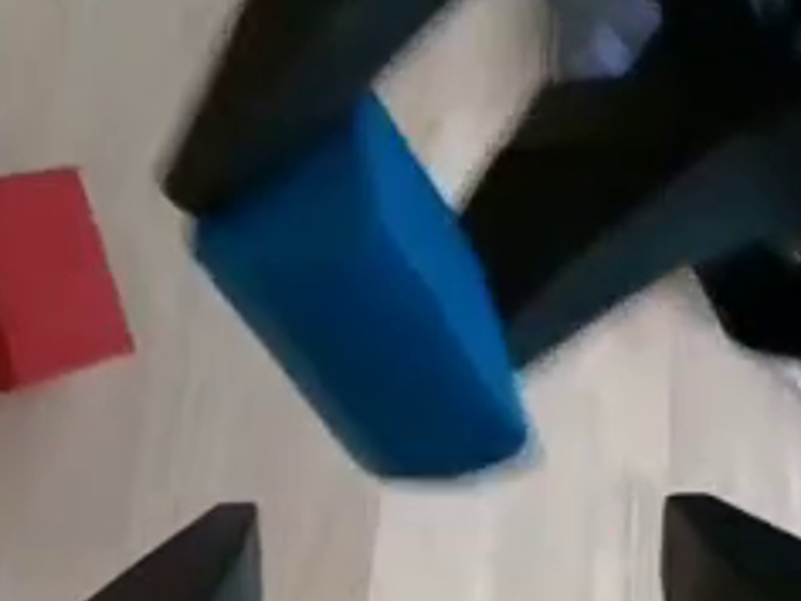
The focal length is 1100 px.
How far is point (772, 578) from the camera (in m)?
0.085
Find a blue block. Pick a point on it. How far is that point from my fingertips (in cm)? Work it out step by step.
Where the fingertips would meet: at (456, 537), depth ~ 10.9 cm
Blue block: at (368, 341), depth ~ 9.7 cm
Forward = object depth - fingertip depth = 9.7 - 10.9 = -1.2 cm
Right of the fingertips ~ -0.9 cm
Down from the fingertips ~ -1.9 cm
Straight-line distance = sqrt(forward**2 + right**2 + down**2) = sqrt((-1.2)**2 + (-0.9)**2 + (-1.9)**2) = 2.4 cm
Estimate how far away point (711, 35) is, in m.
0.155
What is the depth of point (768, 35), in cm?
14.9
